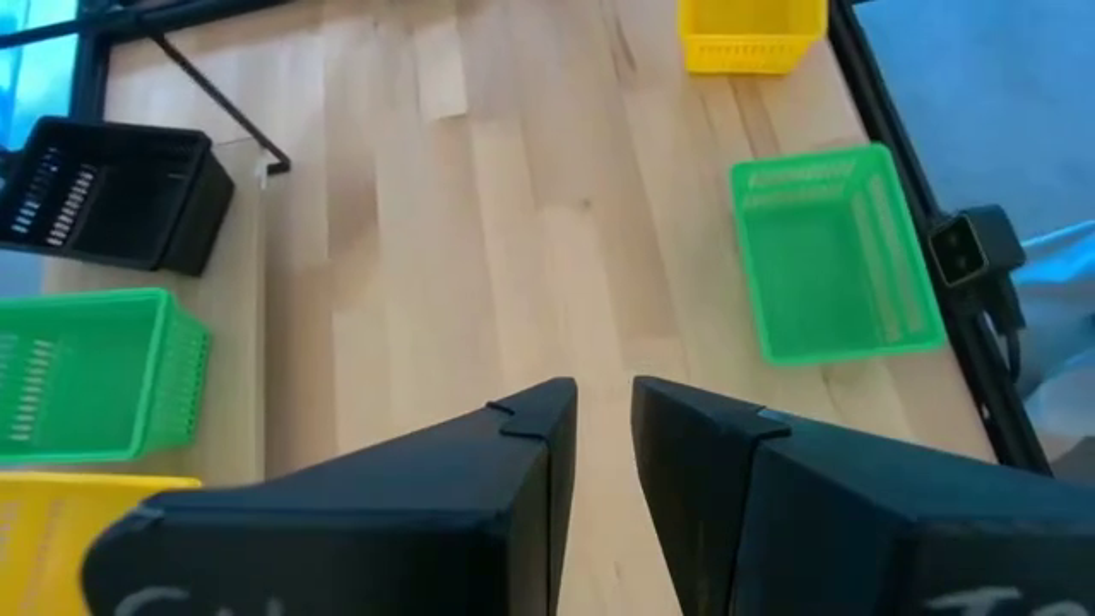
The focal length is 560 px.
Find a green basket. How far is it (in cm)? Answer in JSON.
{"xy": [105, 351], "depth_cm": 43.1}
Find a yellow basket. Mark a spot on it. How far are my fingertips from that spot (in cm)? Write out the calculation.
Where the fingertips would meet: pixel (603, 410), depth: about 11.0 cm
Yellow basket: pixel (762, 48), depth: about 46.6 cm
Ahead = object depth - fingertip depth = 46.6 - 11.0 = 35.6 cm
Right of the fingertips: about 16.8 cm
Down from the fingertips: about -24.4 cm
Distance = sqrt(ahead^2 + right^2 + down^2) = sqrt(35.6^2 + 16.8^2 + (-24.4)^2) = 46.3 cm
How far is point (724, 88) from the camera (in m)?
0.510
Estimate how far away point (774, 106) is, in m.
0.498
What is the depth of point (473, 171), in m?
0.509
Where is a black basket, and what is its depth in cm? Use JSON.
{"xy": [115, 195], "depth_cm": 48.4}
